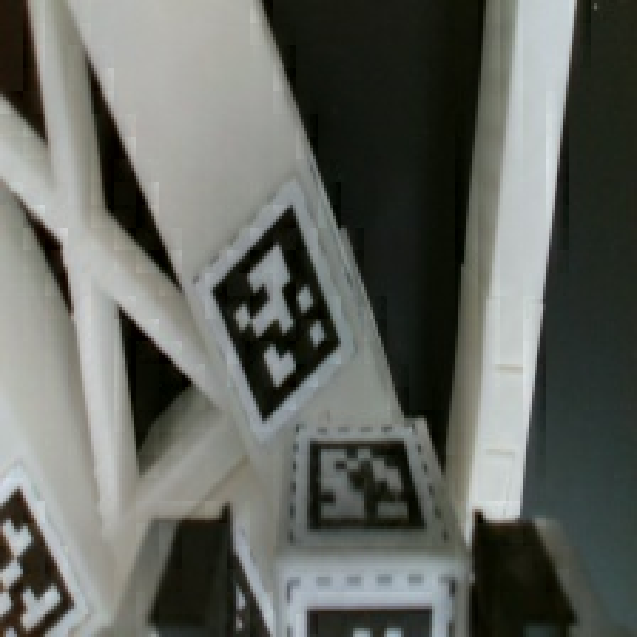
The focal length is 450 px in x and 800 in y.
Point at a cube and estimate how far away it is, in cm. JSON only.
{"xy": [371, 541], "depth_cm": 7.4}
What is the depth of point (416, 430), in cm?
8.9
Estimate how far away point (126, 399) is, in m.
0.119
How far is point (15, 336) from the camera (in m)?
0.105
